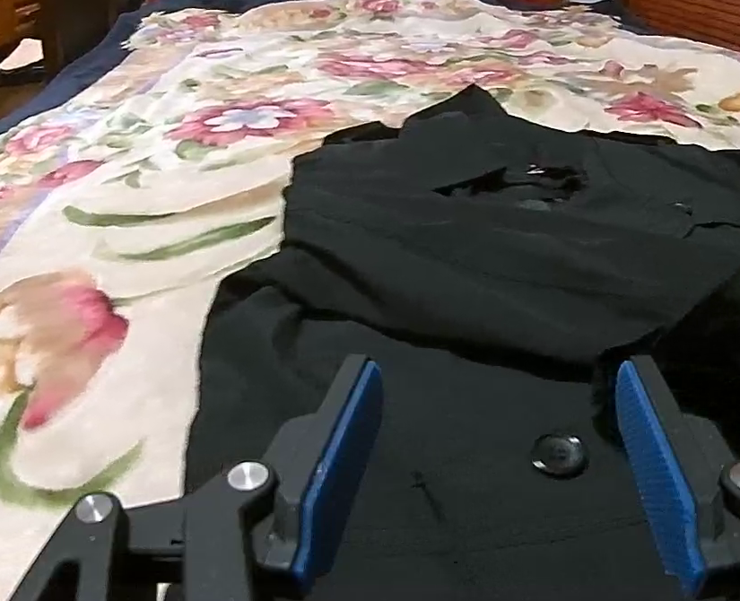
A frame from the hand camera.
The photo places the spot at pixel column 561, row 152 at a depth of 47.8 cm.
The camera is separated from the spot at pixel column 120, row 47 by 116.4 cm.
The camera is separated from the spot at pixel column 197, row 12 by 135.6 cm.
